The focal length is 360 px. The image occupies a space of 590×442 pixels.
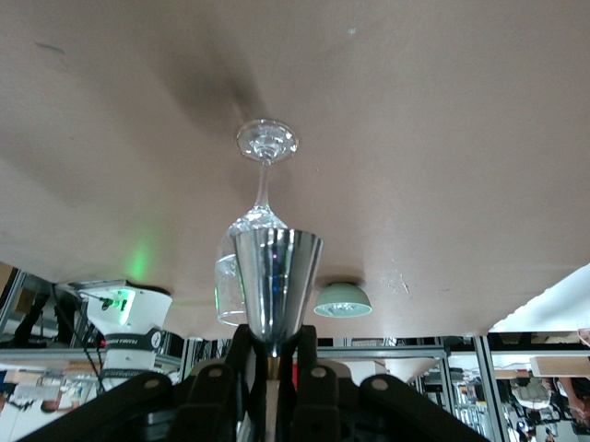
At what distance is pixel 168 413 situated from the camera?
0.356 ft

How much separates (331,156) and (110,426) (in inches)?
14.26

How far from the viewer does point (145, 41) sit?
28.8 cm

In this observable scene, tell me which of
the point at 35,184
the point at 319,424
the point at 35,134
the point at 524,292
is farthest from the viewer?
the point at 524,292

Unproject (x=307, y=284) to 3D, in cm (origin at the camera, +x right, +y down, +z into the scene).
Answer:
(0.4, 2.5, 14.9)

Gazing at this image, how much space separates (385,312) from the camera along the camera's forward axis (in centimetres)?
110.8

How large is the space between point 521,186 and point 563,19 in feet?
0.81

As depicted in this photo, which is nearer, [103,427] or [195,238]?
[103,427]

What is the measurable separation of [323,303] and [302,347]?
71.8cm

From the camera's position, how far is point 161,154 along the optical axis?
1.371 ft

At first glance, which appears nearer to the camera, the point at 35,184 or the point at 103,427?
the point at 103,427

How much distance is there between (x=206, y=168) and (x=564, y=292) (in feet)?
3.21

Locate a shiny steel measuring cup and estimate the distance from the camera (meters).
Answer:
(275,281), 0.143 meters

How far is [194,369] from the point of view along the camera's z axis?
124mm

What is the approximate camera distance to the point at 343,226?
58.1cm

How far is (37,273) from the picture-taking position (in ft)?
2.67

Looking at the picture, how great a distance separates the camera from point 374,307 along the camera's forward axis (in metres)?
1.04

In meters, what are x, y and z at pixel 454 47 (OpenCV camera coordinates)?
(0.129, -0.146, 0.290)
